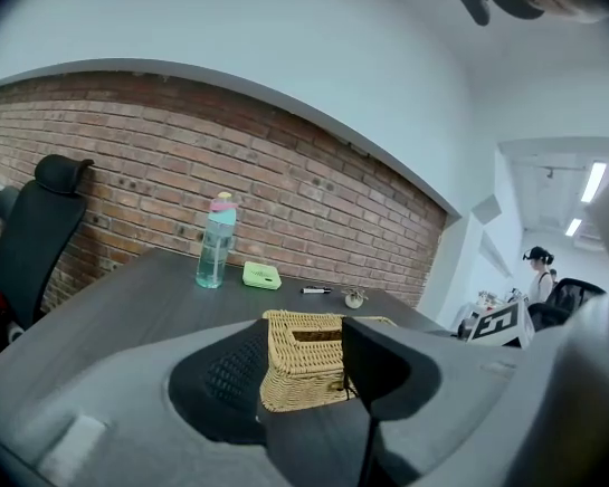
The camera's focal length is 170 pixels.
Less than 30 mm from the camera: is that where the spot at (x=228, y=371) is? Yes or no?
no
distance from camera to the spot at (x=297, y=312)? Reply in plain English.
I'd say 489 mm.
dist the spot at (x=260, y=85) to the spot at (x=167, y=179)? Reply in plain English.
My estimate is 490 mm.
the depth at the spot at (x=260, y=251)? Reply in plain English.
Close to 705 mm.
